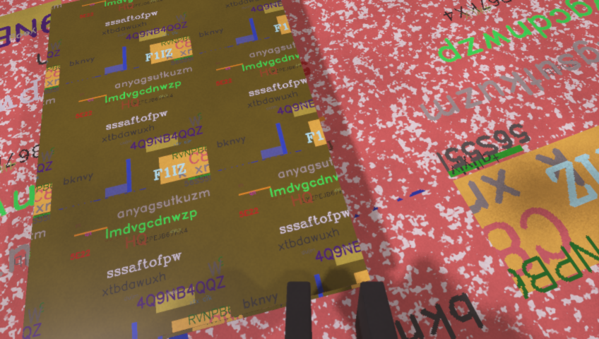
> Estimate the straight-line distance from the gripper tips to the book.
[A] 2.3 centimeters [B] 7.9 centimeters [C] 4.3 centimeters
B
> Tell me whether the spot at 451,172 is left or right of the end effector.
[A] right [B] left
A
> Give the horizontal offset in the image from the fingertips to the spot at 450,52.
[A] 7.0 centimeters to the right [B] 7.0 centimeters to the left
A
